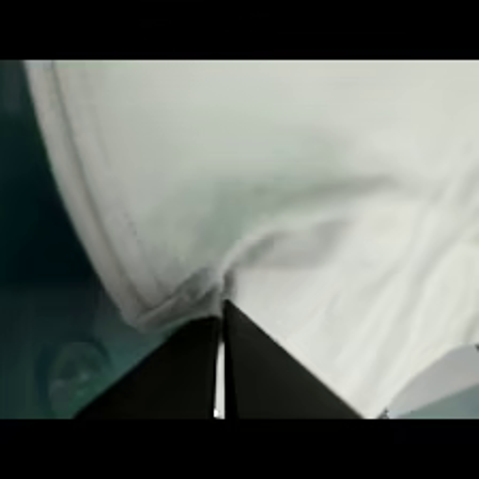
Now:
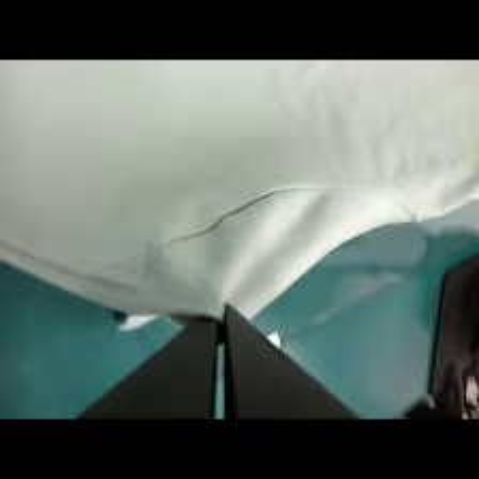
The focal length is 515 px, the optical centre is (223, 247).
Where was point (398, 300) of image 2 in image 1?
out of view
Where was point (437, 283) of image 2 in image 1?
out of view
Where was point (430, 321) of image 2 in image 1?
out of view
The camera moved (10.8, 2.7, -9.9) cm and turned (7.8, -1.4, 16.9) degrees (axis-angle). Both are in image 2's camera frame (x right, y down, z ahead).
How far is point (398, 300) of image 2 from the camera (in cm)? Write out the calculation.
Match in image 1: out of view, so can't triangulate
Estimated depth ≈ 53.3 cm
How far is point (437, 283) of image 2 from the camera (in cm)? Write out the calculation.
Match in image 1: out of view, so can't triangulate
Estimated depth ≈ 57.2 cm
